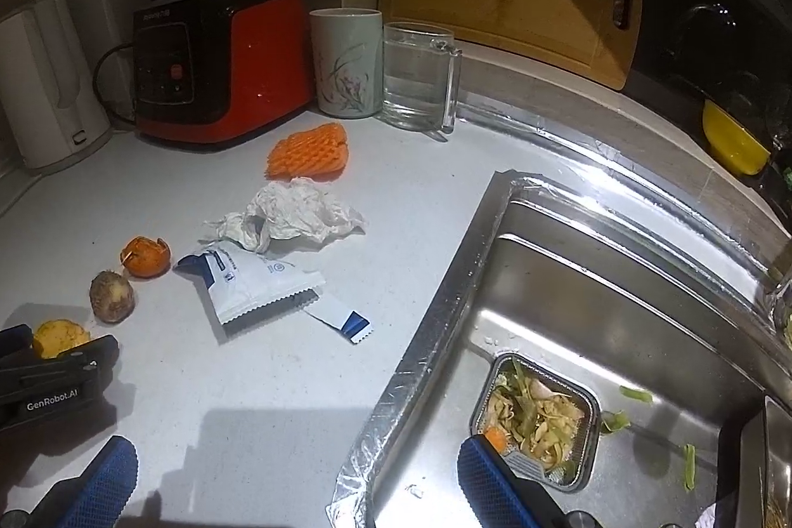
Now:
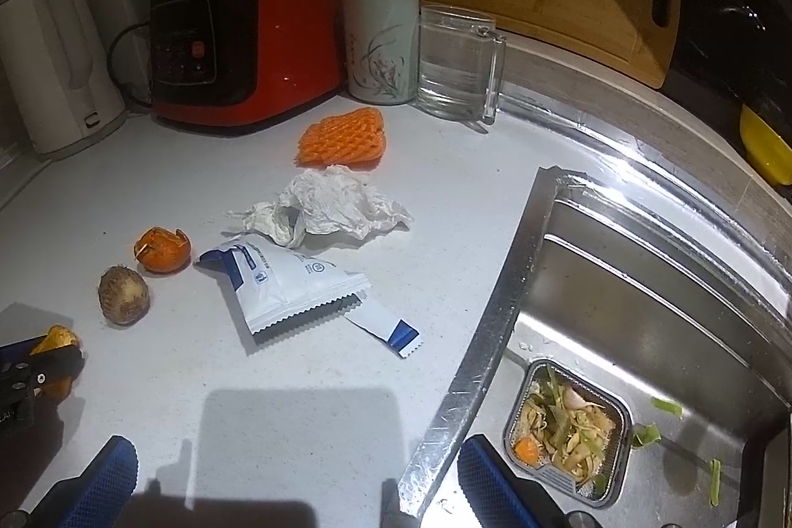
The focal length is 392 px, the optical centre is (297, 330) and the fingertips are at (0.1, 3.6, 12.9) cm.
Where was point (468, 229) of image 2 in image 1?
[421, 229]
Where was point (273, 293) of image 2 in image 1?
[239, 290]
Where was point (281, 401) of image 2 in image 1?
[249, 383]
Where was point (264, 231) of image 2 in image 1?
[234, 238]
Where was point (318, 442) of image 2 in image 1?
[280, 417]
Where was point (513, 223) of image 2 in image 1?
[465, 223]
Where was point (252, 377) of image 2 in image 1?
[223, 363]
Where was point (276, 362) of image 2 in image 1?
[243, 349]
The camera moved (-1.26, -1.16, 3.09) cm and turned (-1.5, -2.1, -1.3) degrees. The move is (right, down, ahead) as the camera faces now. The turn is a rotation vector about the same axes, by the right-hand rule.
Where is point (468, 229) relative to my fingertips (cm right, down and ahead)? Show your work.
Match in image 1: (421, 229)
Lens distortion: too large to triangulate
Depth ≈ 25.2 cm
Right of the camera ≈ 12.2 cm
Down from the camera ≈ -7.1 cm
Offset = (right, down, depth) - fingertips = (12.2, -7.1, 25.2) - (0.1, 3.6, 12.9) = (12.1, -10.7, 12.3) cm
Between the fingers? no
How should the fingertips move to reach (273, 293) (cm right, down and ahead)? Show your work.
Match in image 1: (239, 290)
Lens distortion: too large to triangulate
Depth ≈ 19.5 cm
Right of the camera = (x - centre x) × depth / focal length = (273 - 297) × 19.5 / 392 = -1.2 cm
Down from the camera = (y - centre y) × depth / focal length = (293 - 330) × 19.5 / 392 = -1.8 cm
Offset = (right, down, depth) - fingertips = (-1.2, -1.8, 19.5) - (0.1, 3.6, 12.9) = (-1.3, -5.4, 6.6) cm
Between the fingers? no
